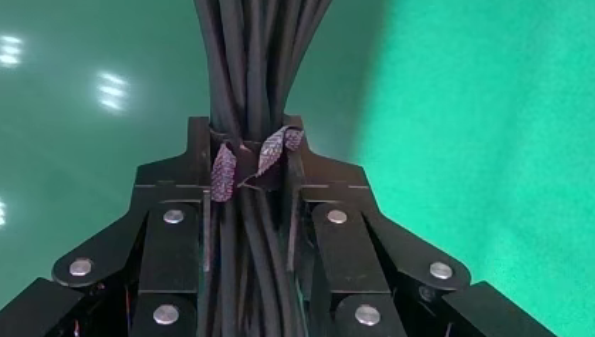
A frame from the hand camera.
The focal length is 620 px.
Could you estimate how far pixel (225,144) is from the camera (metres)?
0.146 m
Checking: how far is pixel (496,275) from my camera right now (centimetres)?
43.6 cm
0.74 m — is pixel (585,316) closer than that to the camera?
yes
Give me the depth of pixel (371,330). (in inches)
3.8 in
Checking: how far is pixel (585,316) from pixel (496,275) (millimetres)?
55 mm
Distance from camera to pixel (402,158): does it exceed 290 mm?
yes
